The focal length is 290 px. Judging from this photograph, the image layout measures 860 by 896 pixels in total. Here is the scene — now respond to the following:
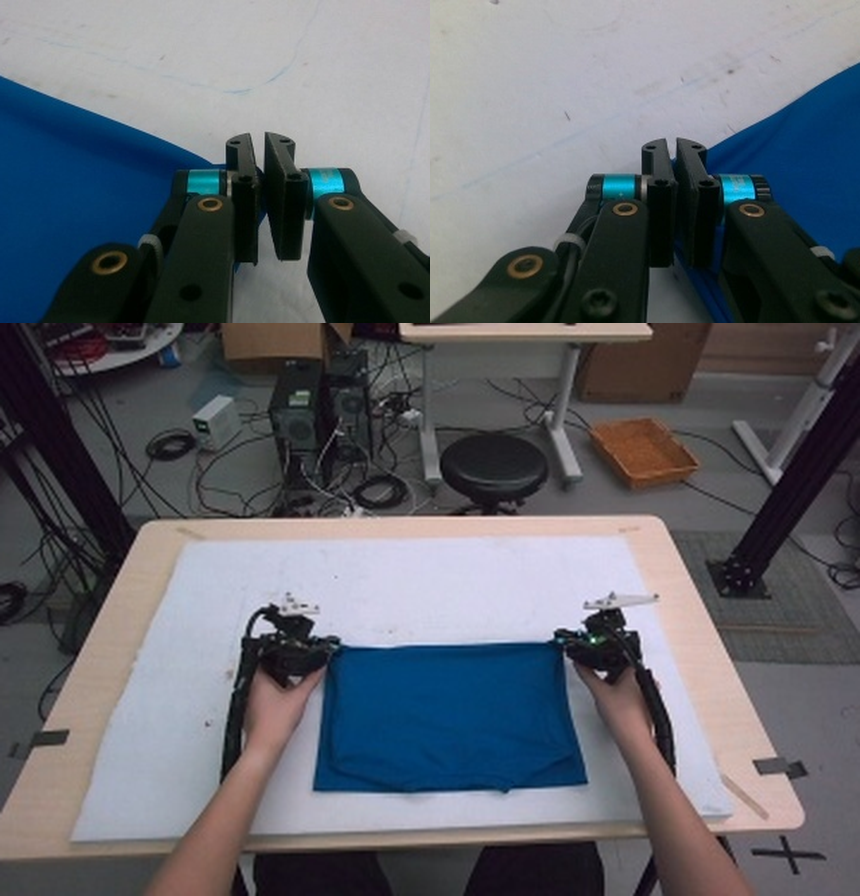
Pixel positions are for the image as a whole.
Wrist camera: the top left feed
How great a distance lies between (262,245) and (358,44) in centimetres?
13.2

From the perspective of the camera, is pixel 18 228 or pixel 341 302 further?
pixel 18 228

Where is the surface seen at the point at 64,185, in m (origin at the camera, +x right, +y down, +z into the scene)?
(-0.069, 0.011, 0.138)

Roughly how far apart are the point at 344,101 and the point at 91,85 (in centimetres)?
14.6

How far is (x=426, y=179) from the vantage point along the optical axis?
121 mm

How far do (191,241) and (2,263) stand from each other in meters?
0.099

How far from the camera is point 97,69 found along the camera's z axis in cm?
18.7

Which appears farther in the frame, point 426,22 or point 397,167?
point 426,22

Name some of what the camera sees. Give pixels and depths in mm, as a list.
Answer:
- blue cloth [45,202]: 134 mm

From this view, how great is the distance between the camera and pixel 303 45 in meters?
0.172

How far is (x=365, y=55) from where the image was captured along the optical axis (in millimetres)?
161

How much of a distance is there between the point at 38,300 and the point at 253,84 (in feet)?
0.449

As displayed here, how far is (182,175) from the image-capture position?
0.298 feet

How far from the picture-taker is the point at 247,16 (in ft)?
0.632

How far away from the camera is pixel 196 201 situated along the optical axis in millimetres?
74

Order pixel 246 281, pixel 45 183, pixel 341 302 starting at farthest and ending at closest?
pixel 45 183 > pixel 246 281 > pixel 341 302

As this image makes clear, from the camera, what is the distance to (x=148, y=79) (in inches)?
6.92

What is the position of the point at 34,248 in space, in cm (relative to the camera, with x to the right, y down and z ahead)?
(-7.2, 3.5, 11.9)
